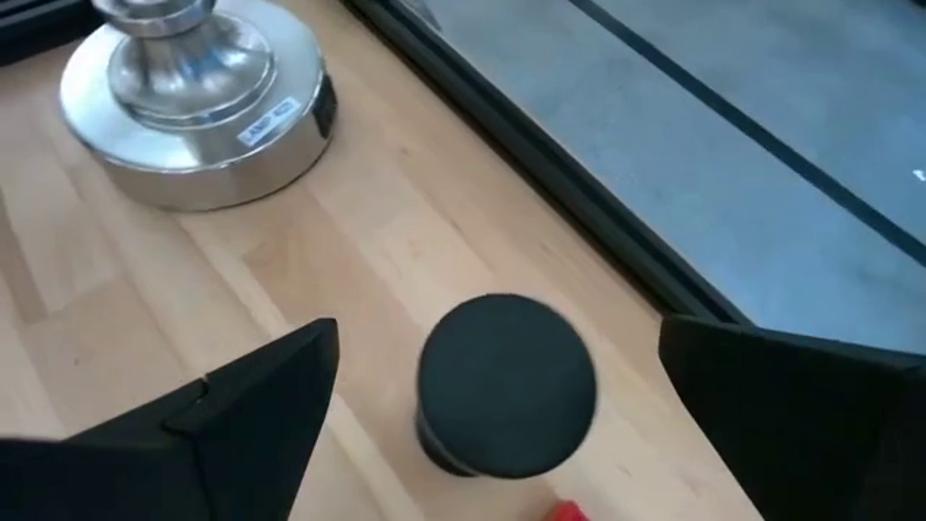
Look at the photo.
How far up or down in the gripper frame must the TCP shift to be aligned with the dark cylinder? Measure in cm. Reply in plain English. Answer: The up/down move of the end effector in its own frame that lines it up with the dark cylinder is 1.6 centimeters down.
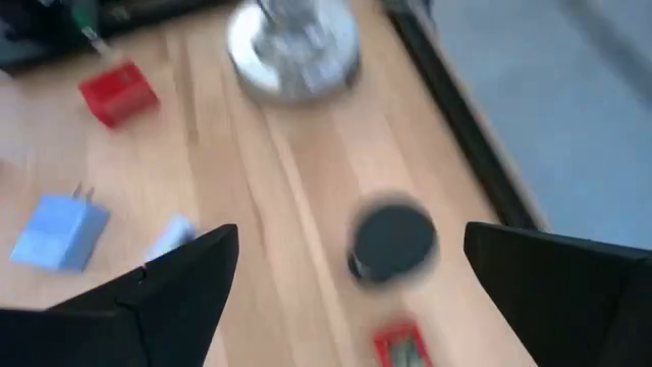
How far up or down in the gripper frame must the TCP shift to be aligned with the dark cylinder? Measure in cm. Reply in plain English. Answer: The up/down move of the end effector in its own frame that lines it up with the dark cylinder is 3.7 centimeters down.
